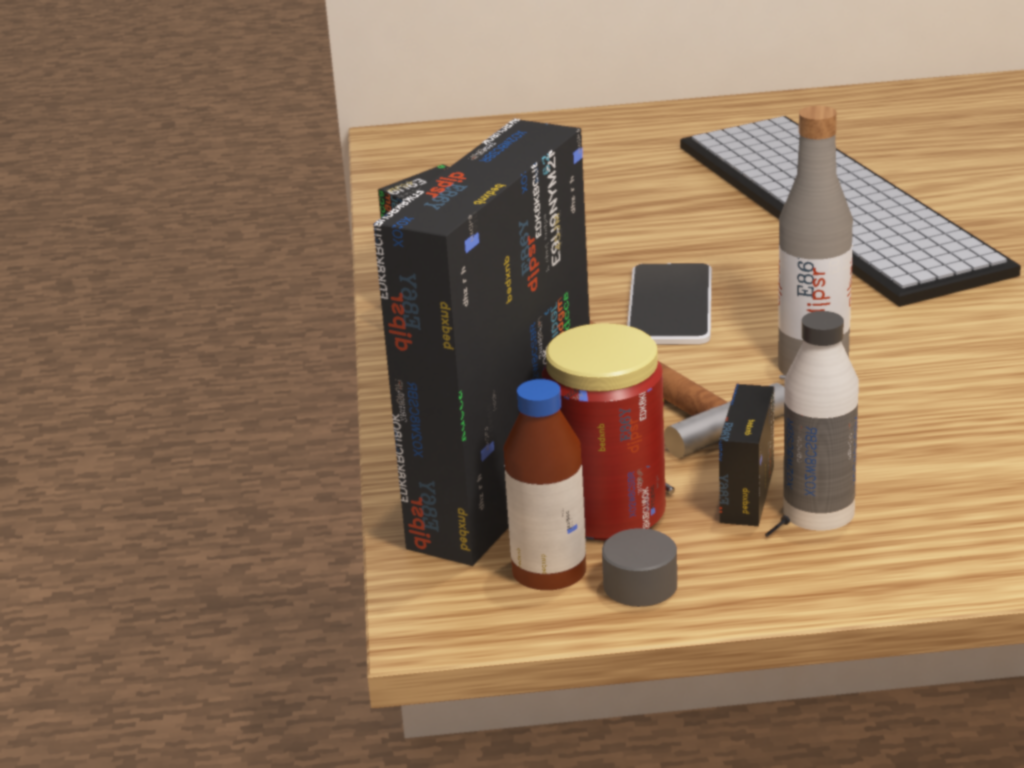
How far is the jar at <613, 422> from the box at <746, 455> in centimetres? Roughly is fine. Tell me briefly. -> My estimate is 11 centimeters.
How far back is point <479, 52> relative to the box at <746, 455>, as seen by the camera in centimetres? Roughly is fine. Tell me briefly. -> 77 centimeters behind.
Depth estimate for the jar at <613, 422>, please. Report lengths in centimetres. Roughly is fine. Tell me briefly. -> Estimated at 142 centimeters.
